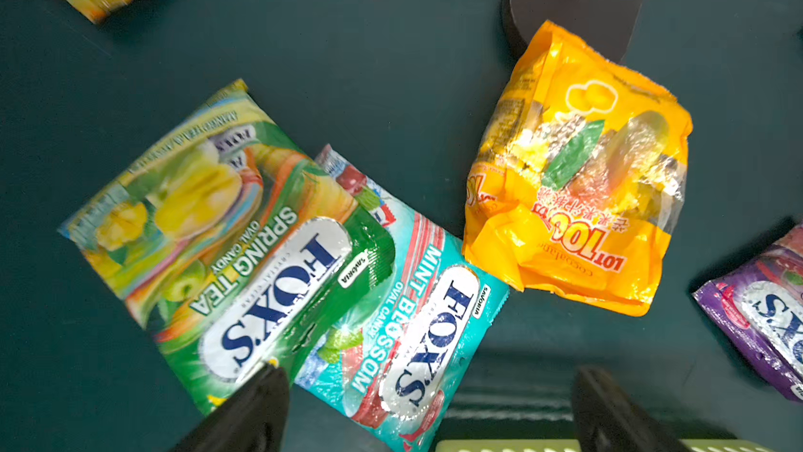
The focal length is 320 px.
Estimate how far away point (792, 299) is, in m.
0.25
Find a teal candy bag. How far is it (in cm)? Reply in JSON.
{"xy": [385, 367], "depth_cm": 20.4}
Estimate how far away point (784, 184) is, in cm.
31.9
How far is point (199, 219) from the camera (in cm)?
18.9
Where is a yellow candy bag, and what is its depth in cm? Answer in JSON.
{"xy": [580, 166], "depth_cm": 21.9}
